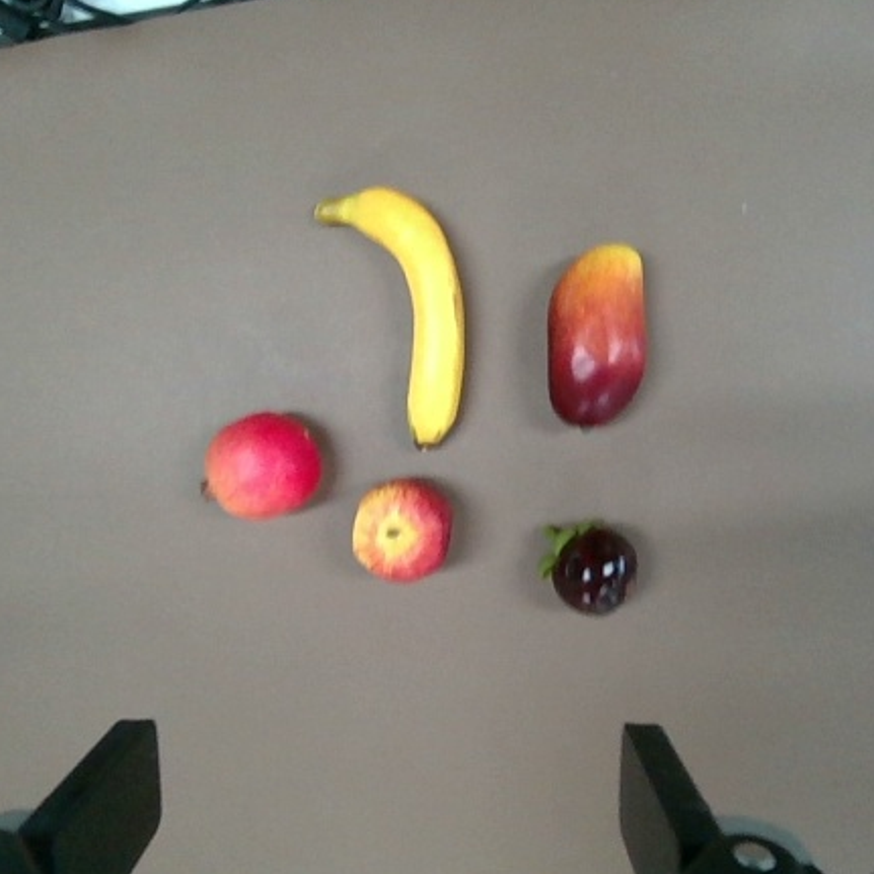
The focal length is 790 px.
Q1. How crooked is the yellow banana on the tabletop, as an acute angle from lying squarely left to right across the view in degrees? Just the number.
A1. 65

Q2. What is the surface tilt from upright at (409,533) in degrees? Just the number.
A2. 84

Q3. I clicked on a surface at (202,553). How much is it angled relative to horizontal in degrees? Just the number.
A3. 0

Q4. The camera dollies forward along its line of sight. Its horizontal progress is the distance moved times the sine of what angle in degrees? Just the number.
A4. 8

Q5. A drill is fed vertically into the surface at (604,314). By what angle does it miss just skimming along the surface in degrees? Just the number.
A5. 80

